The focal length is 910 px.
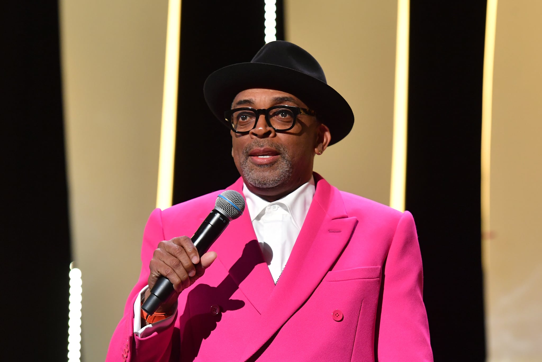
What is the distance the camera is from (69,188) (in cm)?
457

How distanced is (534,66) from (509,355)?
1.54m

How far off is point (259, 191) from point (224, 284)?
1.78ft

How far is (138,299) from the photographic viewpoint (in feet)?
8.70

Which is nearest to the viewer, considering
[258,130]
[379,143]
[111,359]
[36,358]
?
[111,359]

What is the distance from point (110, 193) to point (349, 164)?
4.33 feet

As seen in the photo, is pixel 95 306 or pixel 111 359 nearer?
pixel 111 359

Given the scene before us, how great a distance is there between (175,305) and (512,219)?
268 cm

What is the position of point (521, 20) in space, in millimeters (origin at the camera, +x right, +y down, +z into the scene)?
(1360, -873, 4949)

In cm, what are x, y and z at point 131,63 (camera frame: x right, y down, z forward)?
(-75, -63, 489)

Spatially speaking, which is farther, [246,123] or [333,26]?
[333,26]

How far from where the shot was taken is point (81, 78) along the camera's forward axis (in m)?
4.73

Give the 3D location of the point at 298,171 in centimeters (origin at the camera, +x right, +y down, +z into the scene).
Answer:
(10, -4, 341)

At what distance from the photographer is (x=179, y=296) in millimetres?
3035

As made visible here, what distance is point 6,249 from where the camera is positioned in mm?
4187

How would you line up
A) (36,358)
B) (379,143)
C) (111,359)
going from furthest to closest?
(379,143), (36,358), (111,359)

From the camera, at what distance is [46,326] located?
14.1 feet

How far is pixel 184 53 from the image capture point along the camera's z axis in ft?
16.0

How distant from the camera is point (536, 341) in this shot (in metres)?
4.70

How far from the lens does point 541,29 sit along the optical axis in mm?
4898

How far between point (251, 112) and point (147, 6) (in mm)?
1955

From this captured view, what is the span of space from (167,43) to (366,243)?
226cm

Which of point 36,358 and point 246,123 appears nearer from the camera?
point 246,123
